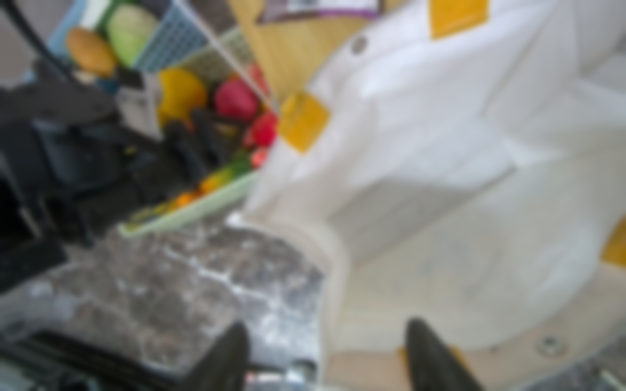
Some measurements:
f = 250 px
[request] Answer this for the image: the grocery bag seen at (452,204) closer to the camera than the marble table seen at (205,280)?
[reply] Yes
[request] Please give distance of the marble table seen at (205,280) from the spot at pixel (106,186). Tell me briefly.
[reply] ~9.9 inches
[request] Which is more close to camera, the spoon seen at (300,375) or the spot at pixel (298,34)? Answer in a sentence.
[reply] The nearer one is the spot at pixel (298,34).
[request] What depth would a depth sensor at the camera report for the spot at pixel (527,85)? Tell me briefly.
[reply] Looks like 8.5 inches.
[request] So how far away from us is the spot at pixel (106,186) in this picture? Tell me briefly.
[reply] About 8.7 inches.
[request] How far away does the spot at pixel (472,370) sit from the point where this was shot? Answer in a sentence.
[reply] Its depth is about 5.9 inches.
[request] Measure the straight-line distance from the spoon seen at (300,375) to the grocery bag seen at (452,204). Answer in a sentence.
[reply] I'd say 12.2 inches.
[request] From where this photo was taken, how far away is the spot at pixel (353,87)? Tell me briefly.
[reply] About 8.2 inches.
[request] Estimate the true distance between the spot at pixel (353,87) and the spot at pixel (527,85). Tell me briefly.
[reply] Looks like 6.5 inches.
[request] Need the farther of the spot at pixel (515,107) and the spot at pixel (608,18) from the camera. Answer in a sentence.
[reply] The farther one is the spot at pixel (515,107).
